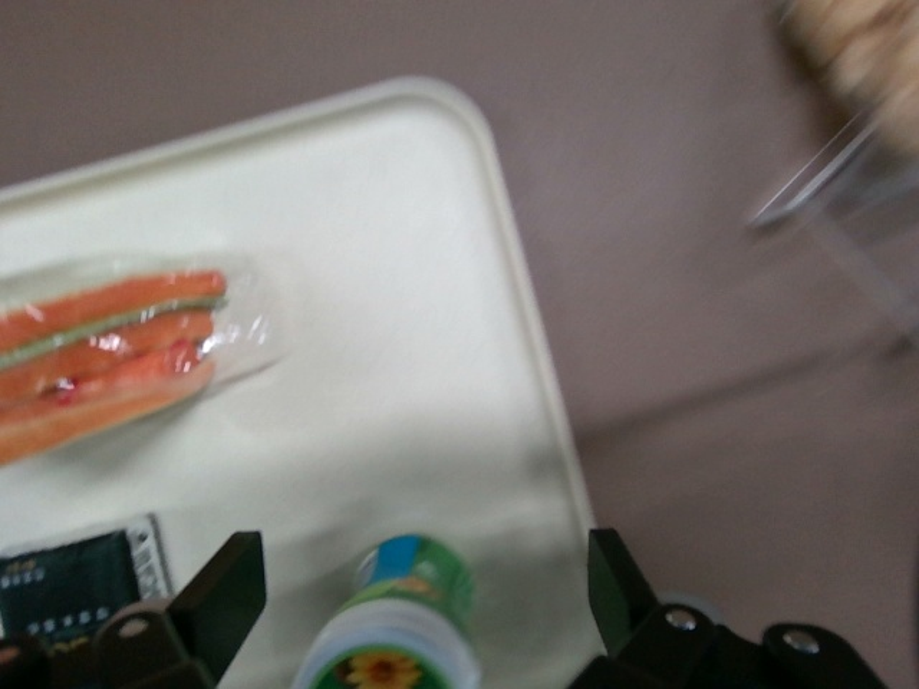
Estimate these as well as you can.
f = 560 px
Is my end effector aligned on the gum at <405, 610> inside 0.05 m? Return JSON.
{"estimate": true}

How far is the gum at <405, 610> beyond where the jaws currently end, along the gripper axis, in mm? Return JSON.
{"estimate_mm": 7}

